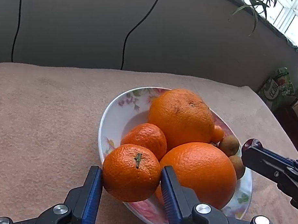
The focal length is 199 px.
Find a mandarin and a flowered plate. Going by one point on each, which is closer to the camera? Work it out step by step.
Mandarin: at (130, 174), depth ~ 10.5 cm
Flowered plate: at (116, 115), depth ~ 19.5 cm
Compare the depths: 10.5 < 19.5
Closer to the camera: mandarin
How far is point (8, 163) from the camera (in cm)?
14.8
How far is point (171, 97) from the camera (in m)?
0.19
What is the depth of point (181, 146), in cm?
15.5
